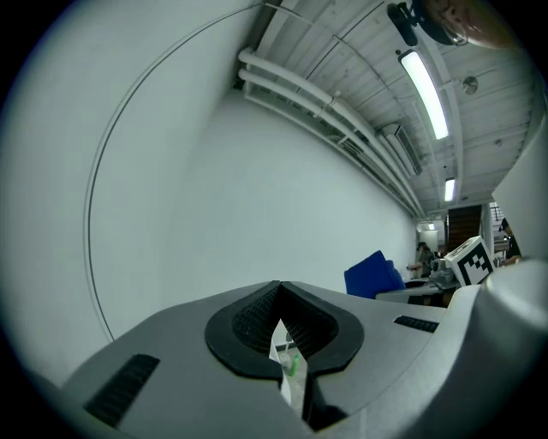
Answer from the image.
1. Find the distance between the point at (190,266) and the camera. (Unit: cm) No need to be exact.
The camera is 84 centimetres from the point at (190,266).
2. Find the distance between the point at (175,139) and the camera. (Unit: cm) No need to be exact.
The camera is 52 centimetres from the point at (175,139).
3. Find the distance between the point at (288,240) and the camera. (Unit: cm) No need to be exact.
The camera is 121 centimetres from the point at (288,240).
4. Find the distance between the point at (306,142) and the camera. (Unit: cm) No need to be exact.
The camera is 143 centimetres from the point at (306,142).
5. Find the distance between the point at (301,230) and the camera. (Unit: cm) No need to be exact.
The camera is 128 centimetres from the point at (301,230).
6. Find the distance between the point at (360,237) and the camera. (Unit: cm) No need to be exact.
The camera is 170 centimetres from the point at (360,237).
